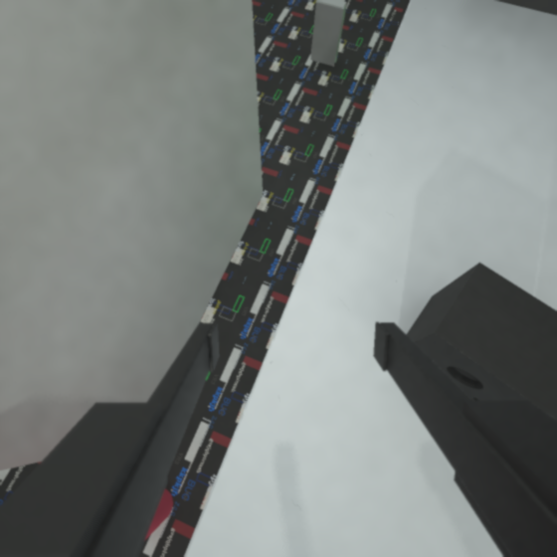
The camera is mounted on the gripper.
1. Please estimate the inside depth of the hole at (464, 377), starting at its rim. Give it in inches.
0.3 inches
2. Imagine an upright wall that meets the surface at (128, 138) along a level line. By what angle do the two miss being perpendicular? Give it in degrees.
90°
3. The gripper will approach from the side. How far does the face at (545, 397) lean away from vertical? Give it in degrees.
90°
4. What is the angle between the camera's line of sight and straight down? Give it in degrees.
21°
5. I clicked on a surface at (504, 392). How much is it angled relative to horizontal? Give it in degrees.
90°
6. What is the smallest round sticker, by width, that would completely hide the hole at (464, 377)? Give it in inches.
1.2 inches
